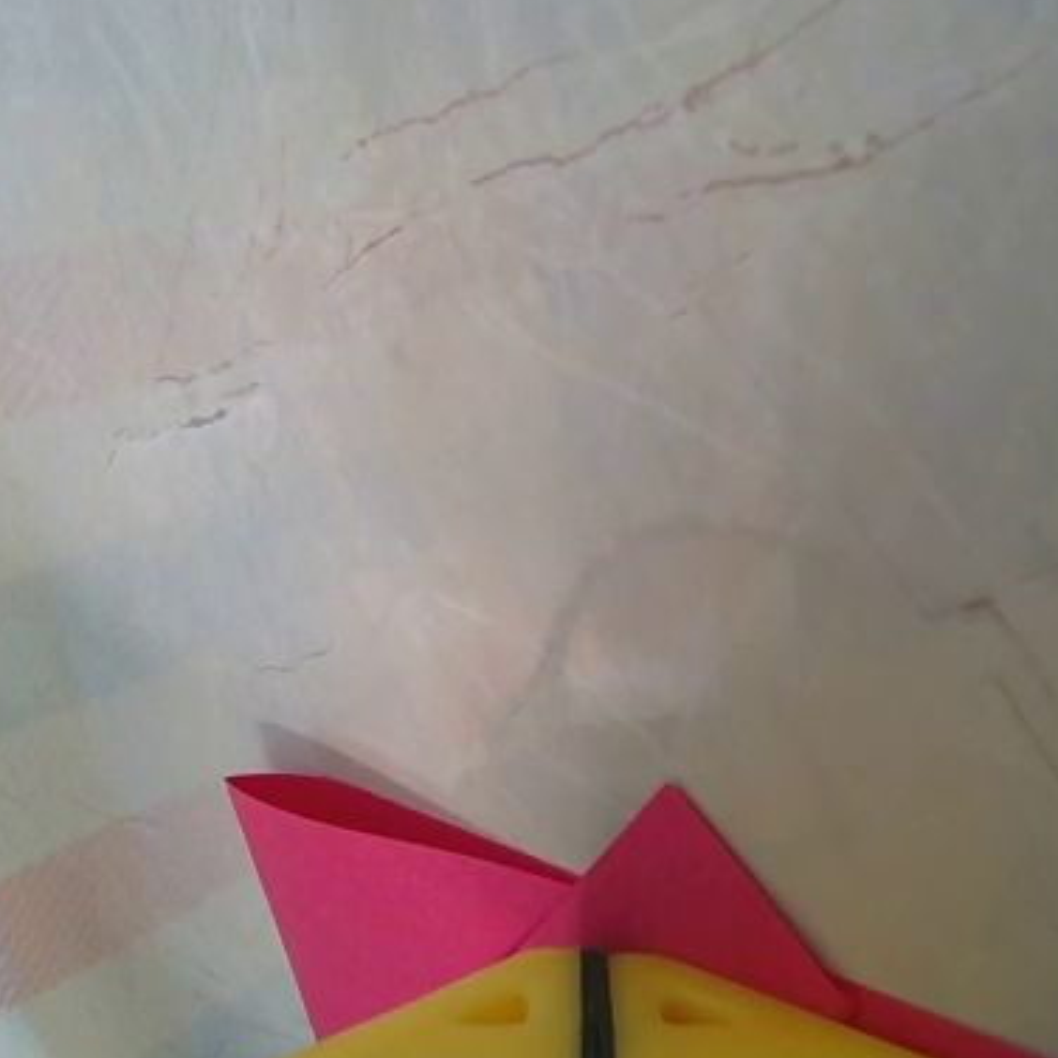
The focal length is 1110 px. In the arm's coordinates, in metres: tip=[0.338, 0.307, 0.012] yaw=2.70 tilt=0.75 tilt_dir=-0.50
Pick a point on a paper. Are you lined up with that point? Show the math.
Paper: at (392, 901)
Going straight down, the gripper lands at: (615, 994)
Gap right in the picture ≈ -0.028 m
Gap up in the picture ≈ -0.004 m
Picture right, in the arm's axes = (cos(yaw), sin(yaw)) = (cos(2.70), sin(2.70)) = (-0.904, 0.427)
Picture up, in the arm's axes = (-sin(yaw), cos(yaw)) = (-0.427, -0.904)
Move = gap right * picture right + gap up * picture up = -0.028 * (-0.904, 0.427) + (-0.004) * (-0.427, -0.904) = (0.027, -0.008) m
Target = tip + move = (0.338, 0.307) + (0.027, -0.008) = (0.365, 0.299) m
Distance to move = sqrt(0.027^2 + (-0.008)^2) = 0.028 m
Lined up (within 0.02 m)? 0.028 >= 0.02, so no
